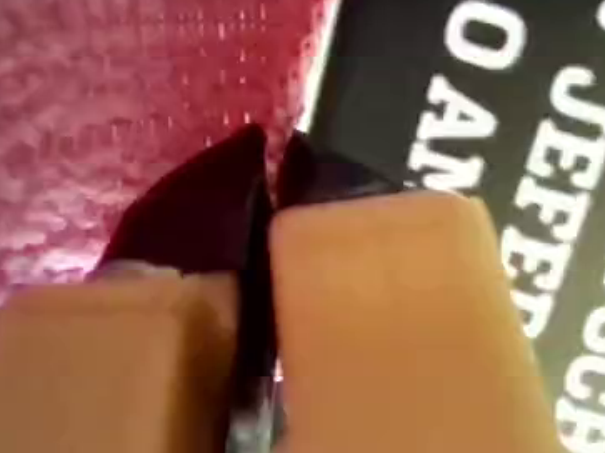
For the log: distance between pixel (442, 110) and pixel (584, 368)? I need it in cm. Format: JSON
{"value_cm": 12.0}
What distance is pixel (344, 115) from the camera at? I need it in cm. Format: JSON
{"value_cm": 32.5}
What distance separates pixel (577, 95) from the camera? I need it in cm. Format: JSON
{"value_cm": 30.8}
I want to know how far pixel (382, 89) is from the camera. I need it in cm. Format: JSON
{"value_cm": 32.0}
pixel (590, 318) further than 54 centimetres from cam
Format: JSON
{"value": false}
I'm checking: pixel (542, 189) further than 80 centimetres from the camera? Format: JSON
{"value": false}
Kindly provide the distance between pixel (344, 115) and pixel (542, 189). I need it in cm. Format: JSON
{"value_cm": 8.0}
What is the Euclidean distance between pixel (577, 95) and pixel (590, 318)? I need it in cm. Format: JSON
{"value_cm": 8.9}
